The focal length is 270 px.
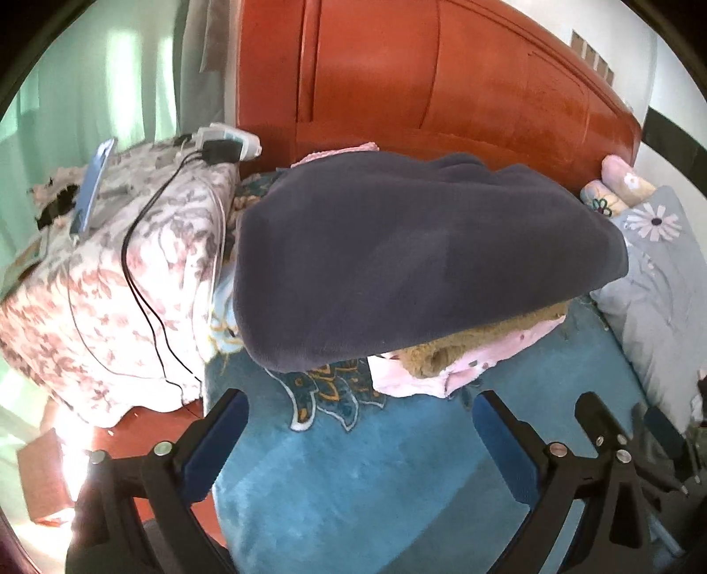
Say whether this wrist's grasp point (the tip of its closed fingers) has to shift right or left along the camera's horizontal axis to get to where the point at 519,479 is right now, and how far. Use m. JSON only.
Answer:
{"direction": "right", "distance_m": 0.050}

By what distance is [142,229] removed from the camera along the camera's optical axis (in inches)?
9.93

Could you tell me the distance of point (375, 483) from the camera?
20.6cm

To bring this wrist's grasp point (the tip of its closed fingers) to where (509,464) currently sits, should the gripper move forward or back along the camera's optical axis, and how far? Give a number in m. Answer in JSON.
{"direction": "back", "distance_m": 0.062}

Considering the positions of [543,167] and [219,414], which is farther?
[543,167]

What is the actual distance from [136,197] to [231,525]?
458mm

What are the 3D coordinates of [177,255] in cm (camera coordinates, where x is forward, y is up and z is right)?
(26.3, 6.3, -21.0)

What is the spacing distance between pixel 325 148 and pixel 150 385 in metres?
0.622

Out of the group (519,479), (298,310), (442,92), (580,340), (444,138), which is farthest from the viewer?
(444,138)

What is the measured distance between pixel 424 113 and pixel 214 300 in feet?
1.886

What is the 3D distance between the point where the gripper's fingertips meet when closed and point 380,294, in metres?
0.063

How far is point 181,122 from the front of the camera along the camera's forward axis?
42.8 cm

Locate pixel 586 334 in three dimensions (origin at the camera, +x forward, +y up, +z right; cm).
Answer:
(35.1, -4.3, 40.0)

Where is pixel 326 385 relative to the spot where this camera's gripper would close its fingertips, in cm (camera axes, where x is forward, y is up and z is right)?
(12.5, -3.9, -3.0)

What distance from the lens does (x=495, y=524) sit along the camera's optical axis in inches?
6.96

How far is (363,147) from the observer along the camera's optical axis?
0.526 meters

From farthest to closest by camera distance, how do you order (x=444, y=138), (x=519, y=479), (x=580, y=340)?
(x=444, y=138)
(x=580, y=340)
(x=519, y=479)

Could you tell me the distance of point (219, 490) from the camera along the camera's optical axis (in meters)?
0.180

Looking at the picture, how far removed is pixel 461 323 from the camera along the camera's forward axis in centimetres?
18.1

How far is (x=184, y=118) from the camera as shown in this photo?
1.384ft

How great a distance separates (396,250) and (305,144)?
46.6 centimetres

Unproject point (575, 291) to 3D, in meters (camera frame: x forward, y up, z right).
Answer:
(0.208, 0.018, 0.217)

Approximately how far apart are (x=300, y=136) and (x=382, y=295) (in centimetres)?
48.7

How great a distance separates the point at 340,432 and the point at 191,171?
0.446 metres

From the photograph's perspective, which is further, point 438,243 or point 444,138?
point 444,138

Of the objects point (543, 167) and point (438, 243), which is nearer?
point (438, 243)

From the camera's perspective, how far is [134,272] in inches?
9.96
